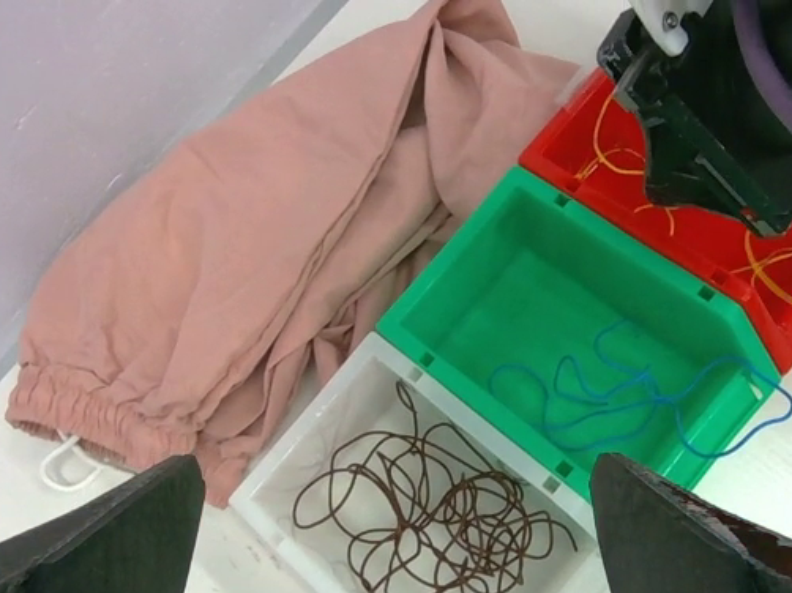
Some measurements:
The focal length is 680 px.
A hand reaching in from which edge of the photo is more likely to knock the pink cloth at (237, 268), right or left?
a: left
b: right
a
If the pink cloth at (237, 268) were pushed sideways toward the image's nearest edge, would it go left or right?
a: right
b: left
b
